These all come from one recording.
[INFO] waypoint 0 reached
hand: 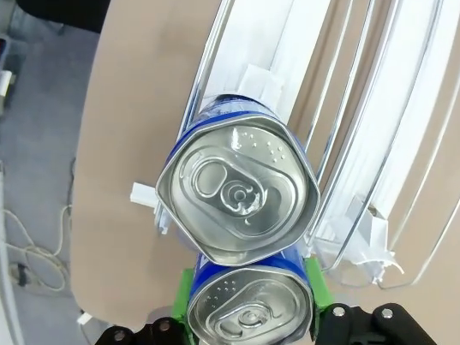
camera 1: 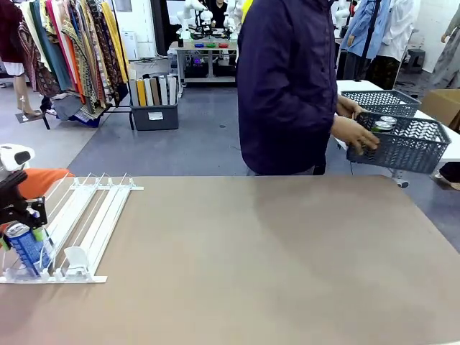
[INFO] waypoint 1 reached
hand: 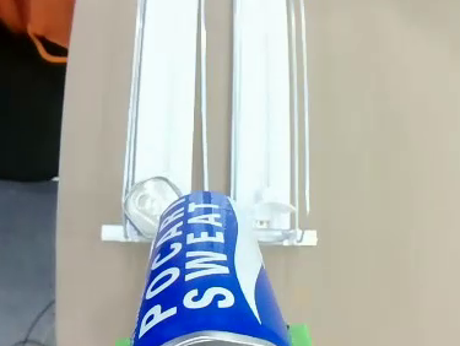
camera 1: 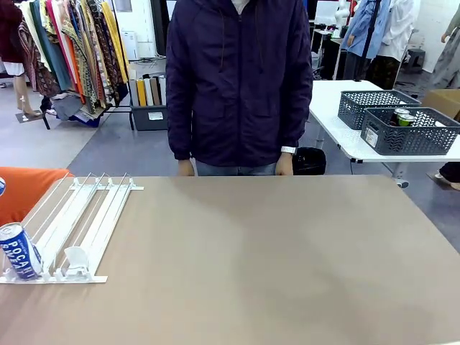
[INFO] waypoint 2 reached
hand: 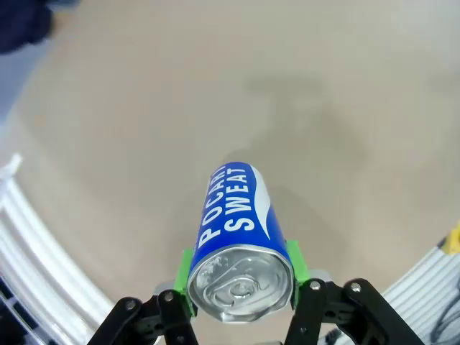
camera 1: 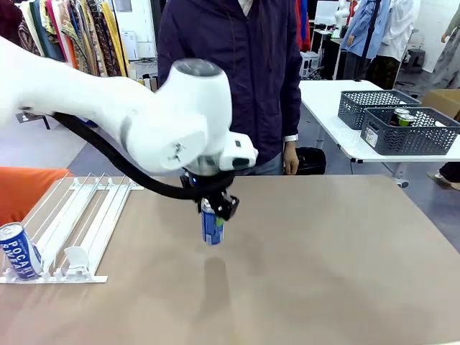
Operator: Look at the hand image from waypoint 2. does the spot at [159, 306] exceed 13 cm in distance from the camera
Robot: no
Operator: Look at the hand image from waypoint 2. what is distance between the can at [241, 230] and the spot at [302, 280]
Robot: 3.7 cm
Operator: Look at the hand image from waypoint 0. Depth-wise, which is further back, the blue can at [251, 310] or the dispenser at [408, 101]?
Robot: the dispenser
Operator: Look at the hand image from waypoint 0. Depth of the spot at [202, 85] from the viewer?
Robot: 22.2 cm
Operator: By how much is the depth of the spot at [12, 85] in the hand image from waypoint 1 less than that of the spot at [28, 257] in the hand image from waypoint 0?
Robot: 29.6 cm
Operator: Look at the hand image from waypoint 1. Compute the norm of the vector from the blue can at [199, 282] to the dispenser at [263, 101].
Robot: 42.5 cm
